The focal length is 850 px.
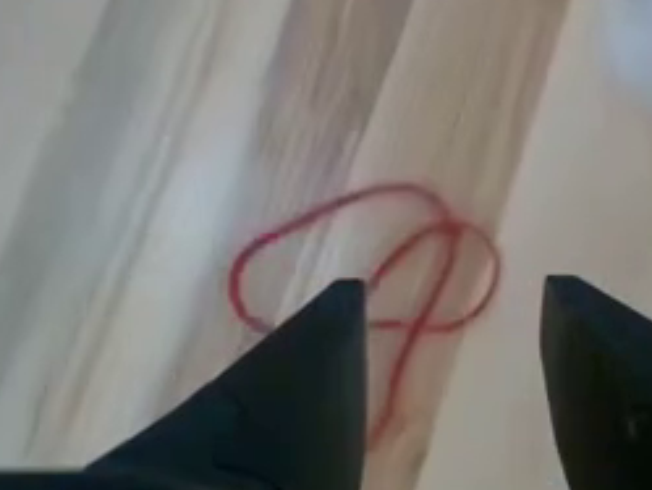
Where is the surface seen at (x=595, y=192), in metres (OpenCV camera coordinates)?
(0.075, -0.015, 0.229)

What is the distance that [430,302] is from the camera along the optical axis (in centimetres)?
23.2

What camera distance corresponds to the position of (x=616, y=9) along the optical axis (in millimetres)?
234

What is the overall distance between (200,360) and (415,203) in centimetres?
7.3

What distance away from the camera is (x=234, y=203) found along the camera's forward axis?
24.2 centimetres

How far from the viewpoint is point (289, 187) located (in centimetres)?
24.0

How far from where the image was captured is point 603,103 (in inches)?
9.12

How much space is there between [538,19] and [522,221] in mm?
59

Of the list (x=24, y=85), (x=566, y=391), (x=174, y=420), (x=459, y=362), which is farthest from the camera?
(x=24, y=85)

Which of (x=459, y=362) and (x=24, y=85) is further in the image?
(x=24, y=85)

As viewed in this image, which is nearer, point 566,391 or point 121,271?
point 566,391

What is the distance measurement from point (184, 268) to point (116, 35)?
7.3 centimetres

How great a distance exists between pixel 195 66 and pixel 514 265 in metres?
0.11

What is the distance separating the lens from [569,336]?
93 mm

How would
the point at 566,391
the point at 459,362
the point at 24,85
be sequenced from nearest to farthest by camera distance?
the point at 566,391 → the point at 459,362 → the point at 24,85

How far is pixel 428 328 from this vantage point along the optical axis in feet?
0.76

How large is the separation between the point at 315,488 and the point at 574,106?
187 millimetres

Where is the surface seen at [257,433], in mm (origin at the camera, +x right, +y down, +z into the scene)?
(-5, 14, 67)

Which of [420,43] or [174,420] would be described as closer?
[174,420]

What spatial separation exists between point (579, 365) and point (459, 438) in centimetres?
14.2

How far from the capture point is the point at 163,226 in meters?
0.24

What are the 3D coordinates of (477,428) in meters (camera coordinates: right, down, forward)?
(0.040, 0.048, 0.226)

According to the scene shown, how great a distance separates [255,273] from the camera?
239mm
